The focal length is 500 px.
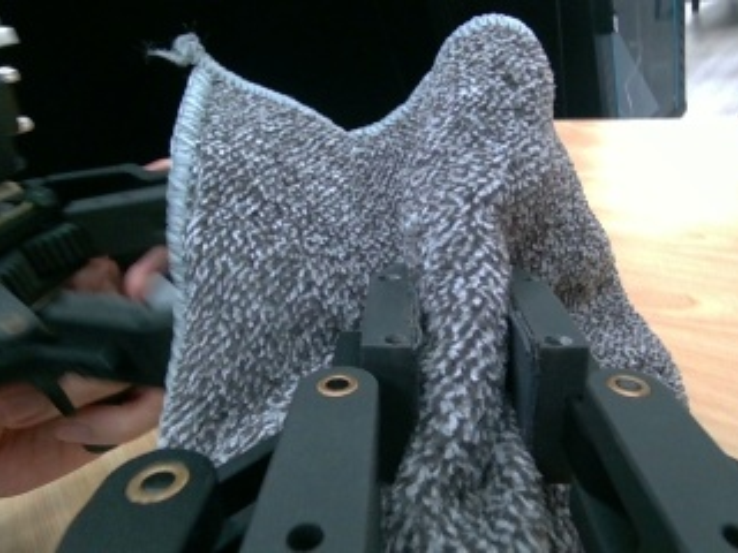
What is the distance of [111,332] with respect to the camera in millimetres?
125

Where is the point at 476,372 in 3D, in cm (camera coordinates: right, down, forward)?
(1.7, 1.5, 7.8)

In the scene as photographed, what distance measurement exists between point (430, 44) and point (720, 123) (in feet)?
3.40

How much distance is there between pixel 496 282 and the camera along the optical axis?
0.09 metres

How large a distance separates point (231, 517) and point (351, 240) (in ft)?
0.21

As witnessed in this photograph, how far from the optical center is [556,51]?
126.2 centimetres

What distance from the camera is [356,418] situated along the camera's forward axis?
0.206 ft

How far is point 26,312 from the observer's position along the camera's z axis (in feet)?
0.45

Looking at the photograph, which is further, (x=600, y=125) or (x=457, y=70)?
(x=600, y=125)

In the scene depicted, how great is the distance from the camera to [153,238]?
0.612 feet

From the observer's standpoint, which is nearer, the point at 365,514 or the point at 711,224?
the point at 365,514

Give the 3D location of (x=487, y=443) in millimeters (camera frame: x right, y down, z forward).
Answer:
(18, 25, 74)

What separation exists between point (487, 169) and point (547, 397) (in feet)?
0.15

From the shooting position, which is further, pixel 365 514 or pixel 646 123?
pixel 646 123

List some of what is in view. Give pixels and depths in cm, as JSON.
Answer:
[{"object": "grey knitted cloth", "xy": [450, 245], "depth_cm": 8.9}]

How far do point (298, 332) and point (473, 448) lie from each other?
0.133 ft

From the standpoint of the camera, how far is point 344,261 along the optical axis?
0.11 meters

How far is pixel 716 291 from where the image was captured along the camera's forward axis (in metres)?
0.26
